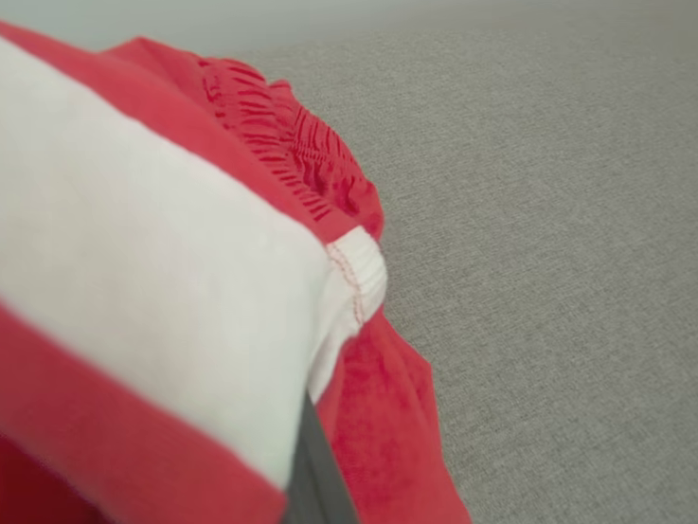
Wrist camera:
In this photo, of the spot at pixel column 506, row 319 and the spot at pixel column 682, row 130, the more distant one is the spot at pixel column 682, row 130.
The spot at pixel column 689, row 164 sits 0.278 m from the camera.
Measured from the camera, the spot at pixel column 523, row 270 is 0.210 m away.
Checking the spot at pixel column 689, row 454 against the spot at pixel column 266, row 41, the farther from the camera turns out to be the spot at pixel column 266, row 41.
